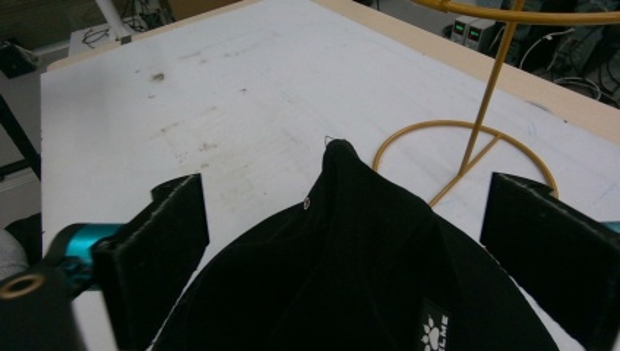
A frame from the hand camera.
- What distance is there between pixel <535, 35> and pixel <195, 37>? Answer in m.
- ~1.389 metres
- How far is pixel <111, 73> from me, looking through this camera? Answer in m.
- ~0.518 metres
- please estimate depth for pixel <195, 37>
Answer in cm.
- ~58.3 centimetres
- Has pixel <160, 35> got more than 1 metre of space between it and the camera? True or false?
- false
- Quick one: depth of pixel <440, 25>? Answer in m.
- ~1.903 metres
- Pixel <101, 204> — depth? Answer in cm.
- ~31.6 centimetres
